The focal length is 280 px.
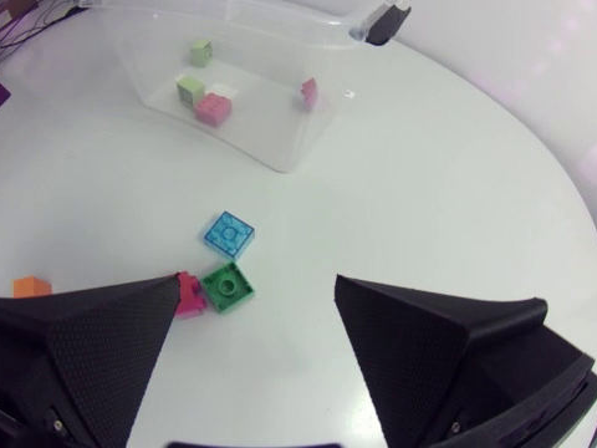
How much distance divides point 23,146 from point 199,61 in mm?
331

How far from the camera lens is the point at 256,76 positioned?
182 millimetres

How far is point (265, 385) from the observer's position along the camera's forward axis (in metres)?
0.201

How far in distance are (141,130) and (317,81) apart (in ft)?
0.778

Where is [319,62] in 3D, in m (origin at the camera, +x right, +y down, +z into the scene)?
(0.015, -0.096, 0.150)

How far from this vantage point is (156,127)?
293 millimetres

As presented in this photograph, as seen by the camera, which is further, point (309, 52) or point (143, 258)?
point (143, 258)

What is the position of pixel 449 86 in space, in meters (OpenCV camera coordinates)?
(0.289, -0.245, 0.425)

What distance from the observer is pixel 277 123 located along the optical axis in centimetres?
22.2

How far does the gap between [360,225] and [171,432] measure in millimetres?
256

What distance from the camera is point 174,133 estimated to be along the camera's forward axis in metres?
0.292

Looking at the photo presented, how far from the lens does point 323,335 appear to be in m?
0.225

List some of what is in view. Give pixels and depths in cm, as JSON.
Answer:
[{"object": "orange brick", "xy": [31, 286], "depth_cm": 16.6}, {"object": "reddish brick", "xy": [190, 295], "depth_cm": 19.4}]

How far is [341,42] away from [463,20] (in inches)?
19.08

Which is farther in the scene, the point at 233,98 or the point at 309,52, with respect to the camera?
the point at 233,98

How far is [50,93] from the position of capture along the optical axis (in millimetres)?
305

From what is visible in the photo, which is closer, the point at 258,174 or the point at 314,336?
the point at 314,336

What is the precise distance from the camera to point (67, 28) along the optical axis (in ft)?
1.375
